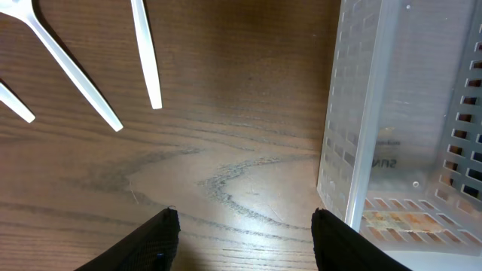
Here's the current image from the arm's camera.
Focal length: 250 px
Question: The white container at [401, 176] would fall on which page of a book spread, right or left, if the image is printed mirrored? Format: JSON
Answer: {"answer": "left"}

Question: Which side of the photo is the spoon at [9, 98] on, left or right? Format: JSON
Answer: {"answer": "left"}

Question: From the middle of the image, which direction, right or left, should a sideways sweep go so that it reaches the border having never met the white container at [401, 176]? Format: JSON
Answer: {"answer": "left"}

